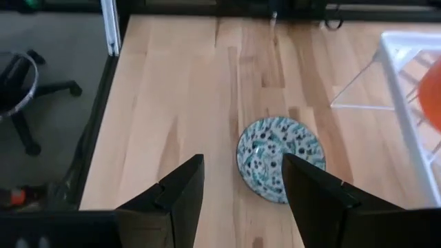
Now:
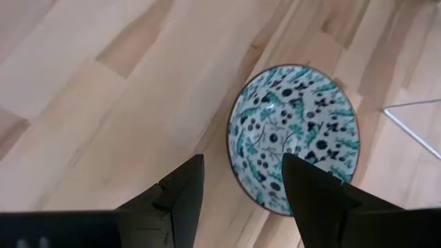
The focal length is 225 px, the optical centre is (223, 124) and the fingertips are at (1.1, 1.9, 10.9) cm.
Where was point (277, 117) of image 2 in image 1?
[267, 151]
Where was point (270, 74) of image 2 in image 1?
[245, 133]
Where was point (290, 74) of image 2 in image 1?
[256, 126]
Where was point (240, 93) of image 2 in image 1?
[236, 153]
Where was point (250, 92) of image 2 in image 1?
[242, 149]
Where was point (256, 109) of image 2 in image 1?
[252, 154]
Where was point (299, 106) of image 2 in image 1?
[275, 138]
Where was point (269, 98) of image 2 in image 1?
[256, 144]
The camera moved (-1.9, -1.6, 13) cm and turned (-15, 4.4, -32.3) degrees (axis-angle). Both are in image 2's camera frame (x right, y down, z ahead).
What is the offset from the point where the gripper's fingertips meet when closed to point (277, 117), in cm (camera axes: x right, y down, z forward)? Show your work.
Same point in image 1: (267, 151)
Lens distortion: small
Without the rotation = (267, 151) rotated by (15, -4.4, 32.3) degrees = (245, 109)
Shift in x = 245 - 277 = -32 px
Pixels from centre = 245 - 223 = 22 px
Depth = (focal length * move right - pixels from centre * move ahead) / shift = (225 * (-1.9) - 22 * 13) / (-32) = (-427.5 - 286) / (-32) = -713.5 / (-32) = 22.3 cm
Right of the camera = (x - centre x) * depth / focal length = (277 - 223) * 22.3 / 225 = 5.4 cm
Down from the camera = (y - centre y) * depth / focal length = (117 - 124) * 22.3 / 225 = -0.7 cm
Offset = (right, down, depth) - fingertips = (5.4, -0.7, 22.3) - (1.1, 1.9, 10.9) = (4.3, -2.6, 11.4) cm
Would the fingertips close on that exact spot? no
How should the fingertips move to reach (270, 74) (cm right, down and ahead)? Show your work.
Same point in image 1: (245, 133)
Lens distortion: small
Without the rotation = (245, 133) rotated by (15, -4.4, 32.3) degrees = (237, 82)
Shift in x = 237 - 270 = -33 px
Pixels from centre = 237 - 223 = 14 px
Depth = (focal length * move right - pixels from centre * move ahead) / shift = (225 * (-1.9) - 14 * 13) / (-33) = (-427.5 - 182) / (-33) = -609.5 / (-33) = 18.5 cm
Right of the camera = (x - centre x) * depth / focal length = (270 - 223) * 18.5 / 225 = 3.9 cm
Down from the camera = (y - centre y) * depth / focal length = (74 - 124) * 18.5 / 225 = -4.1 cm
Offset = (right, down, depth) - fingertips = (3.9, -4.1, 18.5) - (1.1, 1.9, 10.9) = (2.8, -6.0, 7.6) cm
Would the fingertips close on that exact spot? no
